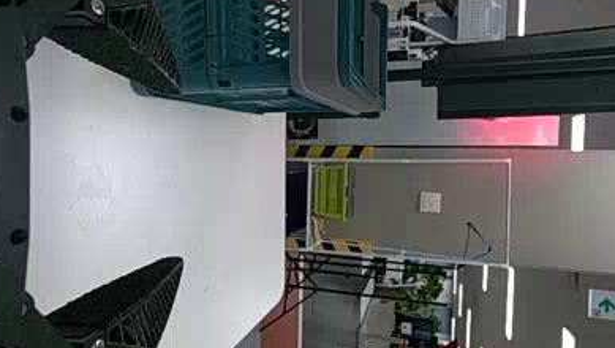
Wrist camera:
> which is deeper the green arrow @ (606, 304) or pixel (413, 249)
green arrow @ (606, 304)
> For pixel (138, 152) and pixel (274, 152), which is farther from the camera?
pixel (274, 152)
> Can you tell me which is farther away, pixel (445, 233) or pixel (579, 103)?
pixel (445, 233)
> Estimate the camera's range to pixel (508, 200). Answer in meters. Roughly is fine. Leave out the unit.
1.8
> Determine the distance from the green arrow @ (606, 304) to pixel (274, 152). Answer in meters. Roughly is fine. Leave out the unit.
3.2
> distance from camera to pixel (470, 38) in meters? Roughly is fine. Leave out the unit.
1.5
